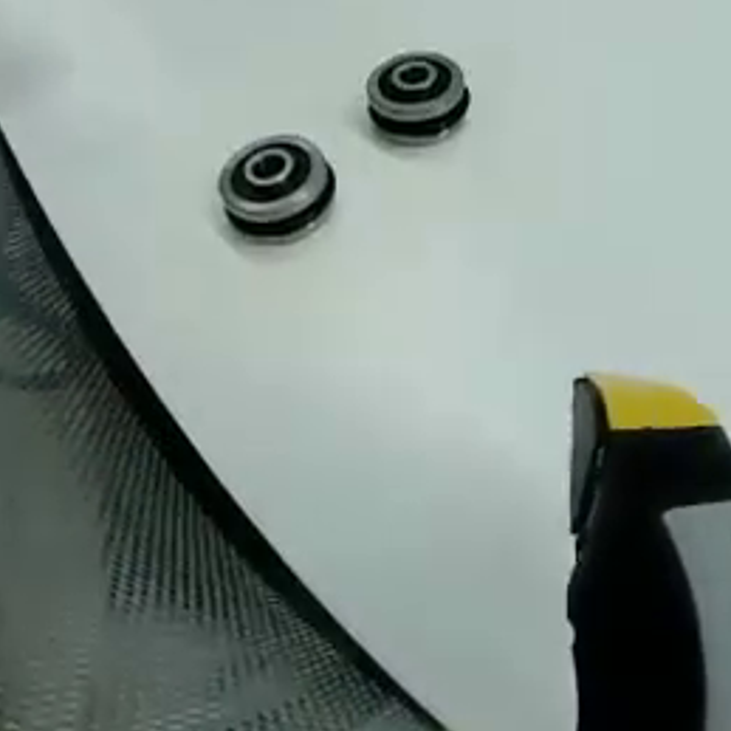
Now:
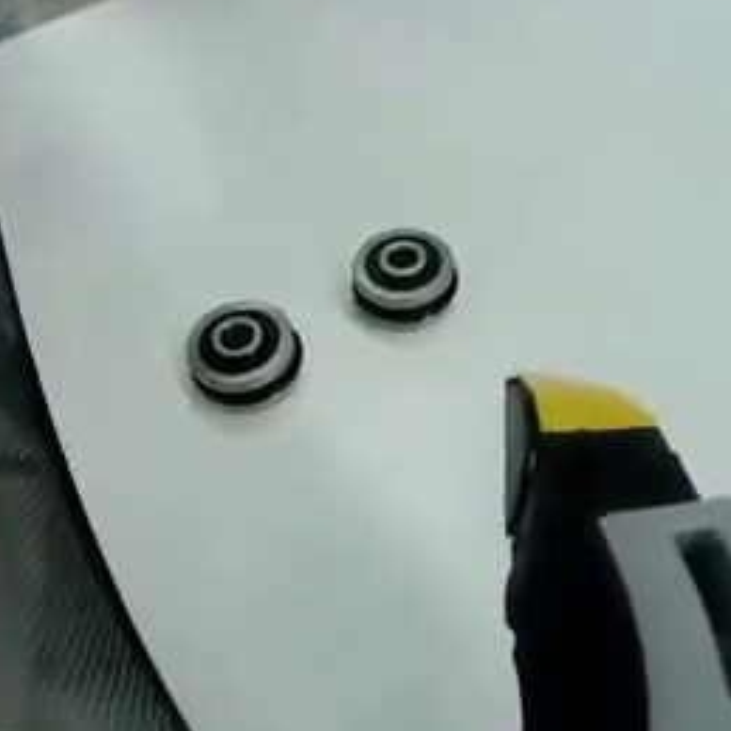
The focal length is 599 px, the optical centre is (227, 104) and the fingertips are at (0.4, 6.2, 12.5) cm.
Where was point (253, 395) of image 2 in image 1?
[290, 224]
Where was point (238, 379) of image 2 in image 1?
[273, 207]
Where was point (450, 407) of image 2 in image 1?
[479, 222]
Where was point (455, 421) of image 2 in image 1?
[487, 238]
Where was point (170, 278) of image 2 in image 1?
[184, 136]
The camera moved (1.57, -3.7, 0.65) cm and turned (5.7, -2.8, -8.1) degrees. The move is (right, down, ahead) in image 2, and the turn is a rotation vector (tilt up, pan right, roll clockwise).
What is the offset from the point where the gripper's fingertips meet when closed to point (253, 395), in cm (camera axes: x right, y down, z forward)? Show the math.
Match in image 1: (290, 224)
Lens distortion: too large to triangulate
Estimated depth: about 19.7 cm
Right of the camera: about 0.9 cm
Down from the camera: about 10.5 cm
From the fingertips = (right, down, depth) - fingertips = (0.9, 10.5, 19.7) - (0.4, 6.2, 12.5) = (0.5, 4.3, 7.2) cm
Would closing now pinch that exact spot? no
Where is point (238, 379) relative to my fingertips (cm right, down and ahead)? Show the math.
Match in image 1: (273, 207)
Lens distortion: too large to triangulate
Estimated depth: about 19.7 cm
Right of the camera: about 0.4 cm
Down from the camera: about 9.8 cm
From the fingertips = (right, down, depth) - fingertips = (0.4, 9.8, 19.7) - (0.4, 6.2, 12.5) = (0.0, 3.6, 7.2) cm
Would closing now pinch that exact spot? no
